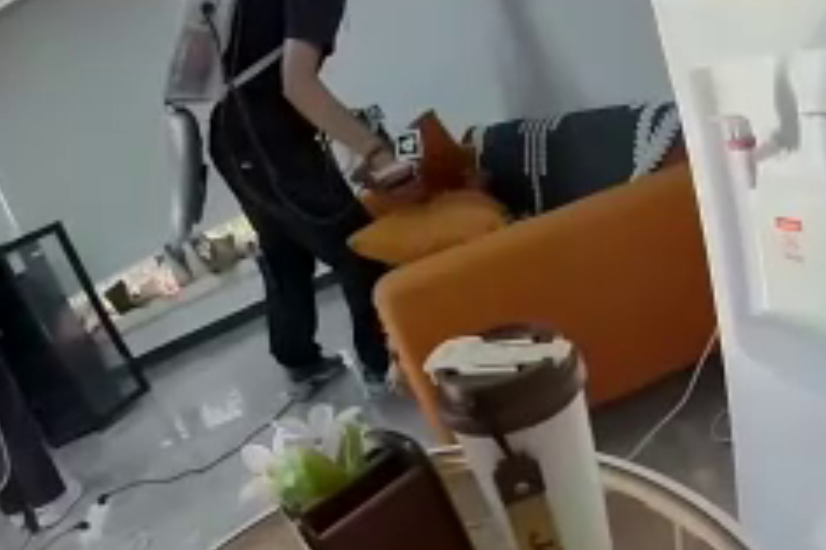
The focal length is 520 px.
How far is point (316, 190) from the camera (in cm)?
154.0
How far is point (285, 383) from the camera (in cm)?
217.6
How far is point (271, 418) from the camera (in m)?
1.918
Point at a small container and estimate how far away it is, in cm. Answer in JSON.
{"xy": [509, 390], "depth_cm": 27.6}
